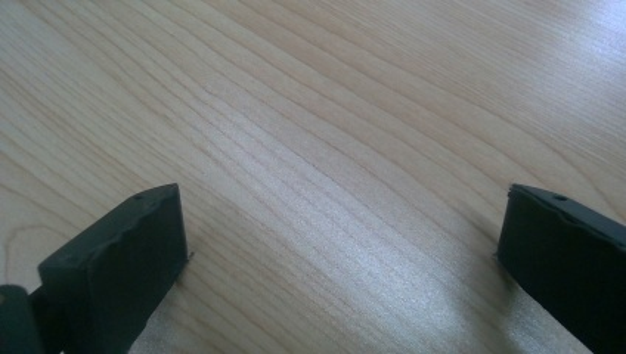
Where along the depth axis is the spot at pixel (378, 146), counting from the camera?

The camera is 113 millimeters from the spot at pixel (378, 146).

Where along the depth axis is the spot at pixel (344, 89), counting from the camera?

The camera is 124 millimeters from the spot at pixel (344, 89).

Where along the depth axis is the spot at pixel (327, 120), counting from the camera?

The camera is 118 millimeters from the spot at pixel (327, 120).

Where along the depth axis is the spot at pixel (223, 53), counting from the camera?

The camera is 132 millimeters from the spot at pixel (223, 53).

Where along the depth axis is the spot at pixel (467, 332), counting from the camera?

The camera is 87 millimeters from the spot at pixel (467, 332).

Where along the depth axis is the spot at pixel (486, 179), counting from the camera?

The camera is 107 millimeters from the spot at pixel (486, 179).

